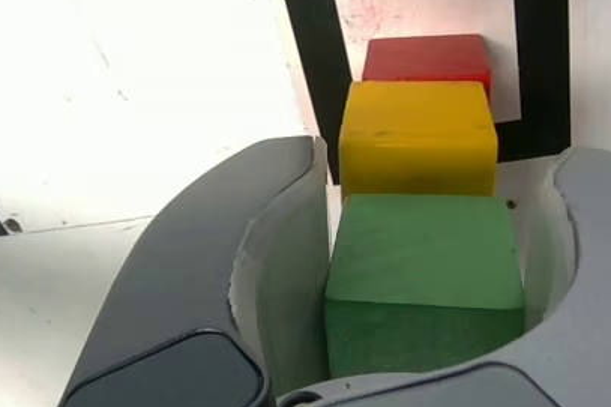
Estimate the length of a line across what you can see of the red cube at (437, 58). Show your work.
Real span ≈ 4.3 cm
Endpoints: (366, 50), (488, 65)
Apparent span = √((488 - 366)² + (65 - 50)²) = 123 px
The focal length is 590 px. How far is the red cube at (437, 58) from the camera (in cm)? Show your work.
Distance = focal length × real span / apparent span = 590 × 4.3 / 123 = 20.6 cm
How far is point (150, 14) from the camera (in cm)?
22.1
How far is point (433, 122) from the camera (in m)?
0.148
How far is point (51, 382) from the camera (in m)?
0.356
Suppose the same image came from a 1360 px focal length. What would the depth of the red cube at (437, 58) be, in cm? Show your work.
Distance = focal length × real span / apparent span = 1360 × 4.3 / 123 = 47.5 cm
